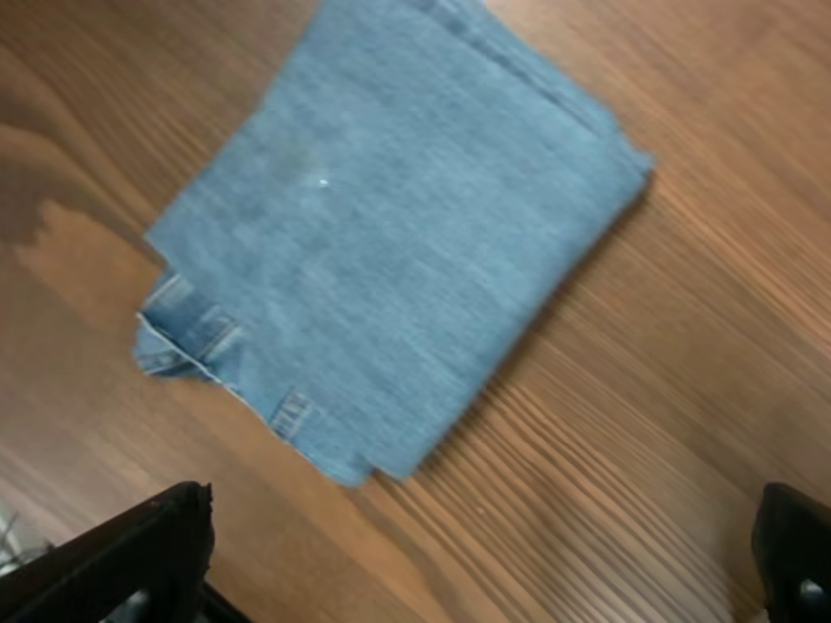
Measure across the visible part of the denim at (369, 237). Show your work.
True size ≈ 21.4 cm
Edges: (241, 398), (524, 43)
Size in pixels = √((524 − 241)² + (398 − 43)²) = 454 px
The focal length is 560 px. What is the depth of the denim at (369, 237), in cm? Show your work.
Distance = focal length × true size / size in pixels = 560 × 21.4 / 454 = 26.4 cm
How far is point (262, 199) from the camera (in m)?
0.266
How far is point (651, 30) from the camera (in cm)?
28.1
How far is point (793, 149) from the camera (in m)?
0.279
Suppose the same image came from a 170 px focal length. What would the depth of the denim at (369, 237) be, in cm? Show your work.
Distance = focal length × true size / size in pixels = 170 × 21.4 / 454 = 8.0 cm
